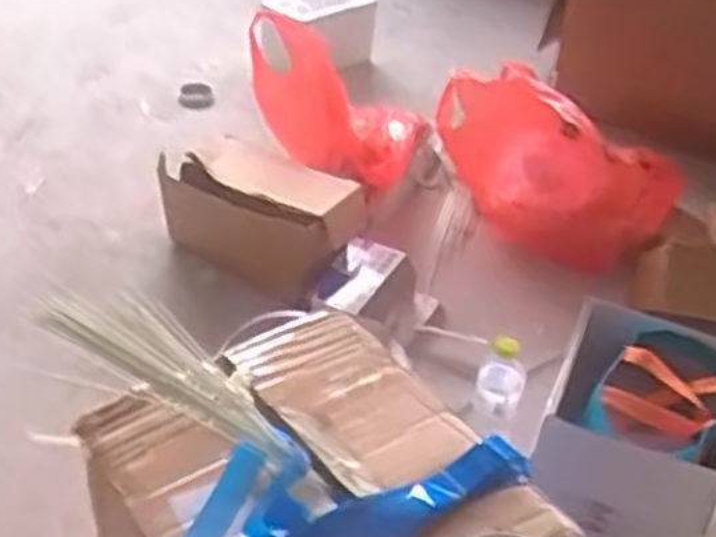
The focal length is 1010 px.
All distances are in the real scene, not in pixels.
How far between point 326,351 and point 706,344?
562 millimetres

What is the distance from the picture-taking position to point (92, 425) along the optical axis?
1.059 meters

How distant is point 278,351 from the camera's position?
1.182 metres

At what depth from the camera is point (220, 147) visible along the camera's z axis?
1.900m

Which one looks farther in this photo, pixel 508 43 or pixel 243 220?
pixel 508 43

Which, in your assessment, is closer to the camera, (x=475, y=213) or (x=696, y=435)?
(x=696, y=435)

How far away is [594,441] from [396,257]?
2.281ft

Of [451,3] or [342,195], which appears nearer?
[342,195]

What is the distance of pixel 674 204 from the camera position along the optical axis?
205.7 cm

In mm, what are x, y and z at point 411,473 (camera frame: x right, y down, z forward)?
(54, 209, 1028)

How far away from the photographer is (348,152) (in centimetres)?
198.8

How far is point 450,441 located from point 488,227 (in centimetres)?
102.5

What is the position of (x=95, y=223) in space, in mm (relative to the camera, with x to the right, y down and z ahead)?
(-498, -86, 1922)

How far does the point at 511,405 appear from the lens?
4.635 feet

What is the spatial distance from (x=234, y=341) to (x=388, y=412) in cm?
21.8

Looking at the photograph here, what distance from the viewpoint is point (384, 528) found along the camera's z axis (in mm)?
970

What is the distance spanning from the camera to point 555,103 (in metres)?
1.930

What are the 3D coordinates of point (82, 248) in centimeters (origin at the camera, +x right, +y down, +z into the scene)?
(-51.5, -3.7, 189.2)

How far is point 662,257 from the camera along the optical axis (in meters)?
1.856

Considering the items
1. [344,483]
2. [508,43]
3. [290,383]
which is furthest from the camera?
[508,43]

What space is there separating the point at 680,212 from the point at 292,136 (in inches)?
32.13

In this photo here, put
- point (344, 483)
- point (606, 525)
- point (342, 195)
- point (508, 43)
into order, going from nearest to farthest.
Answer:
point (344, 483) < point (606, 525) < point (342, 195) < point (508, 43)

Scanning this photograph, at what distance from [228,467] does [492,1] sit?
6.980 feet
